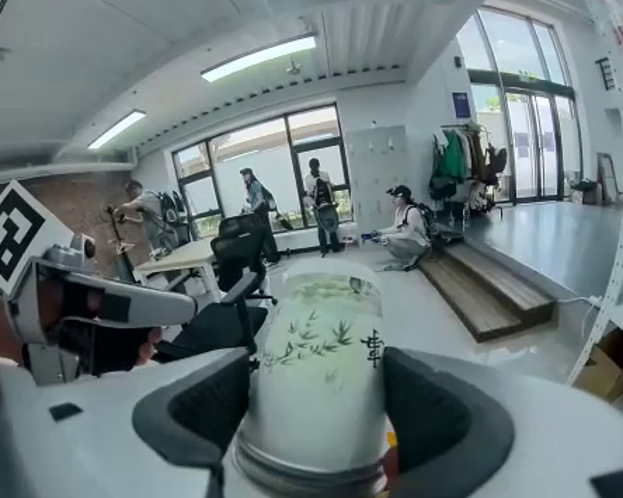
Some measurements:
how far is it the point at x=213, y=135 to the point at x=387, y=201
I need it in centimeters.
359.7
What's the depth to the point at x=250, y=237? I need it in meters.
1.771
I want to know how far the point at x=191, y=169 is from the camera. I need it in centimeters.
411.7
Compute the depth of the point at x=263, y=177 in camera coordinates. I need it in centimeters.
398.0
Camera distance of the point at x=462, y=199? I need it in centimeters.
315.9
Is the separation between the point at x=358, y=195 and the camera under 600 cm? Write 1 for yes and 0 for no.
1
